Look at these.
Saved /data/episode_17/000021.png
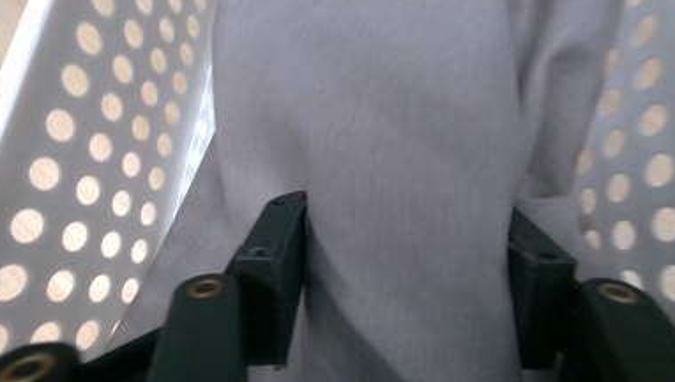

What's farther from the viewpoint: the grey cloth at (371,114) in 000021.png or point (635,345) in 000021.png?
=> grey cloth at (371,114) in 000021.png
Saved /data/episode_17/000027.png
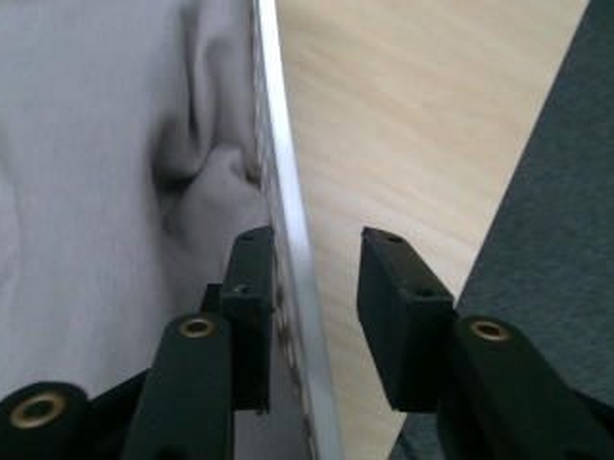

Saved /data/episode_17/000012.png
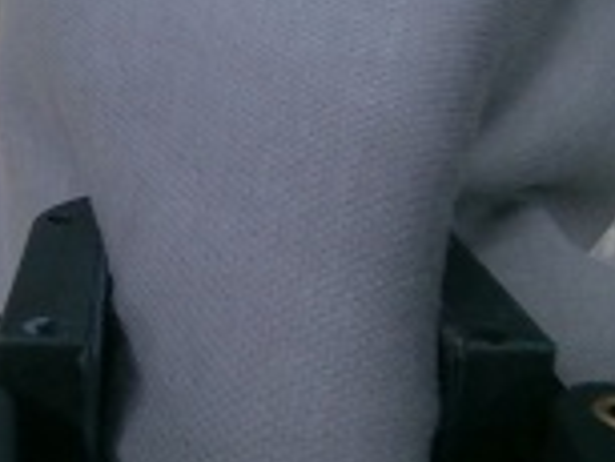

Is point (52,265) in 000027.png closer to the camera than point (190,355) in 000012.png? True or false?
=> false
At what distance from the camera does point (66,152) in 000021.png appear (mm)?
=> 111
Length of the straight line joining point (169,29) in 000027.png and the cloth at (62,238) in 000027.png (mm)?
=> 110
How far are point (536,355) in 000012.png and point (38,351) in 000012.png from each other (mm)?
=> 41
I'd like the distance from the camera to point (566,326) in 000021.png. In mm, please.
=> 67
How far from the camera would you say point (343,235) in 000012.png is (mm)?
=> 76
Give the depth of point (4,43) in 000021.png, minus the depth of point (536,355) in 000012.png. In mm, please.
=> 113
